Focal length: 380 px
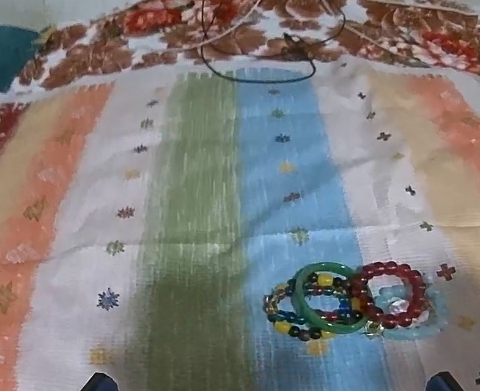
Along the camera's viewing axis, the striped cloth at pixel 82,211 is 42.1 centimetres out.
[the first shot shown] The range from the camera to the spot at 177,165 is 46.8 centimetres.
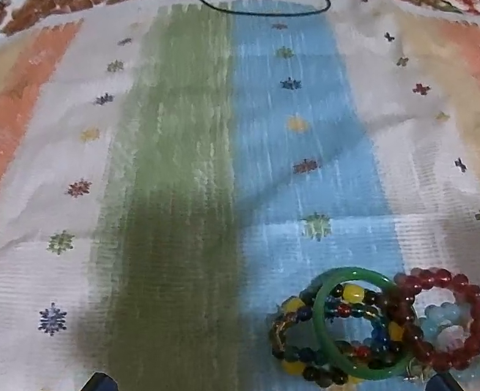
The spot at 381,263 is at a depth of 24.3 centimetres.
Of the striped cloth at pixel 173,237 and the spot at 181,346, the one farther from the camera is the striped cloth at pixel 173,237.
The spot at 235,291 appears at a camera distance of 23.6 centimetres.
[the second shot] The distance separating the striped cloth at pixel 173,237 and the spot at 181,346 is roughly 8.0 centimetres.
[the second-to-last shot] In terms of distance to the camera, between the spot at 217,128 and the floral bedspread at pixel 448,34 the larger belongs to the floral bedspread at pixel 448,34.
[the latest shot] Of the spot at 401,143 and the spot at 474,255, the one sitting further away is the spot at 401,143.
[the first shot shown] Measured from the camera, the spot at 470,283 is 31.7 centimetres away.
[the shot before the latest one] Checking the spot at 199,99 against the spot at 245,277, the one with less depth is the spot at 245,277.
